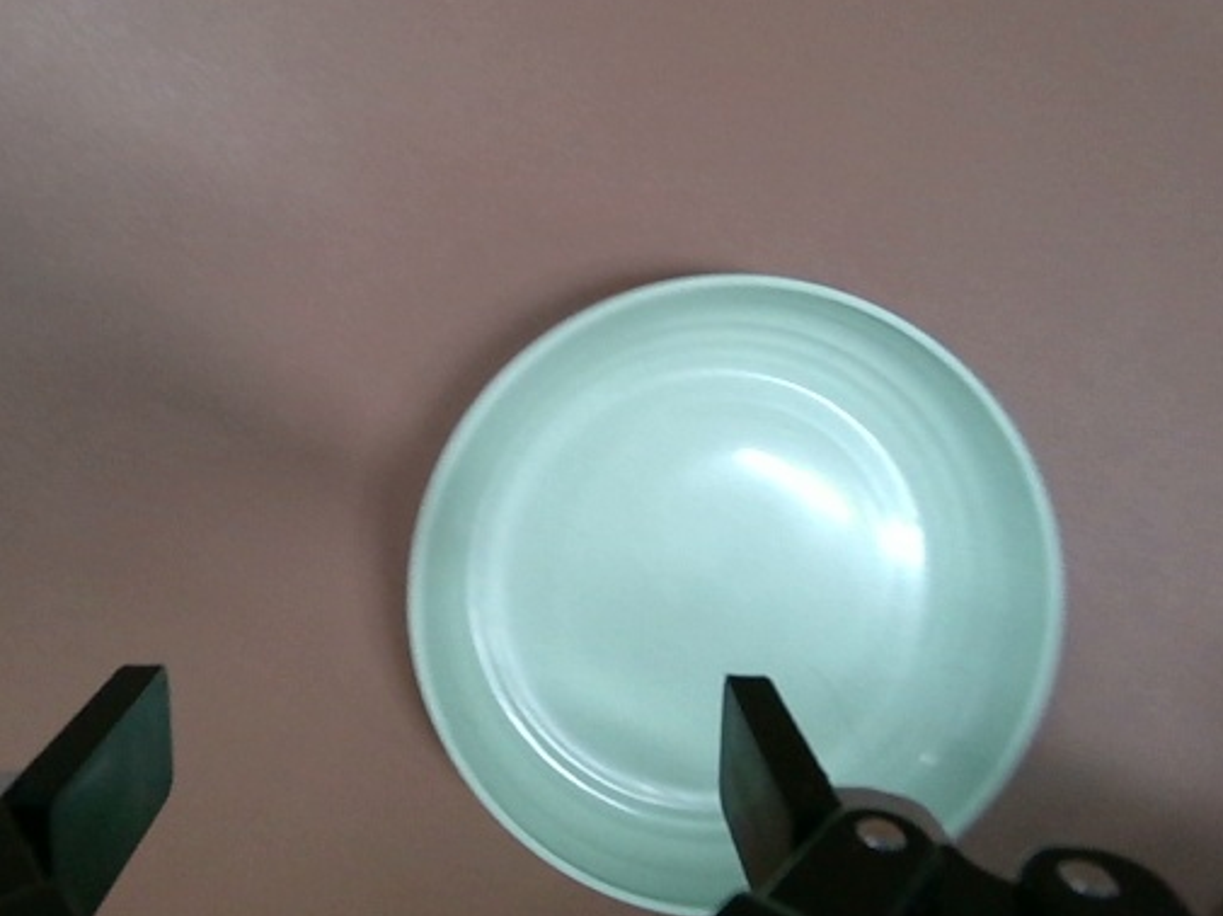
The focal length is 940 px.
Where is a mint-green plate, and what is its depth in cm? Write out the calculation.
Location: (742, 585)
Opposite edges: (421, 687), (1039, 480)
Size in pixels = sqrt((1039 - 421)^2 + (687 - 480)^2) = 652 px
Actual size: about 19.9 cm
Depth = focal length * actual size / size in pixels = 940 * 19.9 / 652 = 28.7 cm
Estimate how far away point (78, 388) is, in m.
0.310
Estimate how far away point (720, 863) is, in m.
0.293
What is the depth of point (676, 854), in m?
0.294
